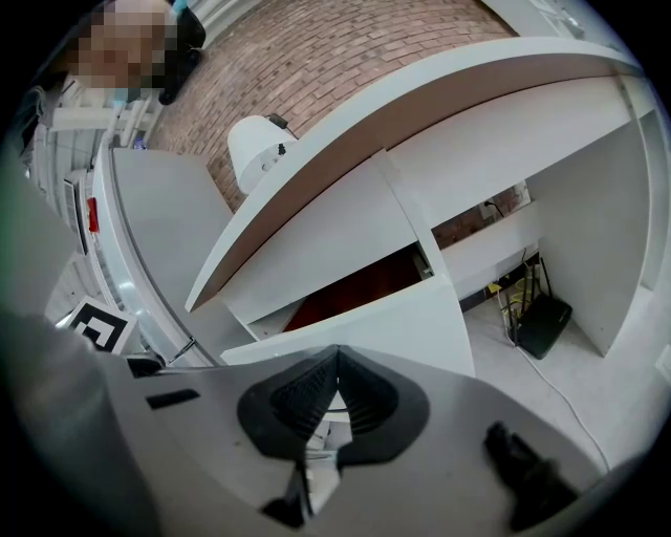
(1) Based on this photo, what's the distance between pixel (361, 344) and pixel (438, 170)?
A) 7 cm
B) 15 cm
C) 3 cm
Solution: B
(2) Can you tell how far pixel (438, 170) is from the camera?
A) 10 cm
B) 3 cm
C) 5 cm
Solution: A
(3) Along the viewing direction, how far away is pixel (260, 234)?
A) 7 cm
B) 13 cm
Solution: B
